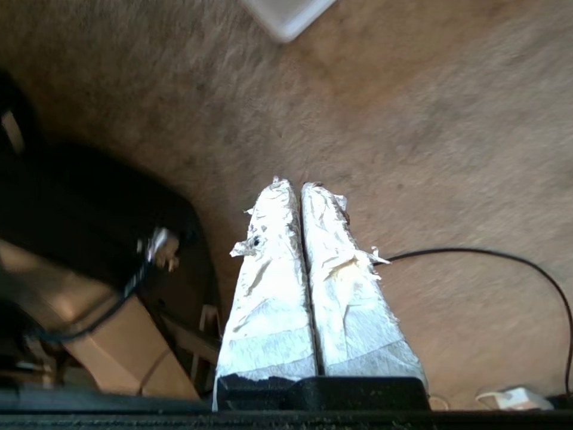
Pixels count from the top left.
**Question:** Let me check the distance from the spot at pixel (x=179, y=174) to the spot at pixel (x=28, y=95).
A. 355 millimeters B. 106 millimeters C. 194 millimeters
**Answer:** C

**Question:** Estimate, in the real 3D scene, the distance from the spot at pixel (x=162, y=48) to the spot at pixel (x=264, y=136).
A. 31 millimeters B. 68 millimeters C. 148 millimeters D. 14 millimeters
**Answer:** C

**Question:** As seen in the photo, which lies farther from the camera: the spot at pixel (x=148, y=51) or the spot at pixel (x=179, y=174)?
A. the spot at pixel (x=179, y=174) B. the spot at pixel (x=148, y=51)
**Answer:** A

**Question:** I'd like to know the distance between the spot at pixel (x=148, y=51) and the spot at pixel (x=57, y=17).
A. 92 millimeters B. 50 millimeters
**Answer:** A

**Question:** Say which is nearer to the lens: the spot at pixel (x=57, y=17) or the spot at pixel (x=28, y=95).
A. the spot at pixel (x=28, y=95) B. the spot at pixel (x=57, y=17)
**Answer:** B

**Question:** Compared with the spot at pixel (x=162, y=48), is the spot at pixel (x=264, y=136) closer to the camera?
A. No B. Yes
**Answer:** A

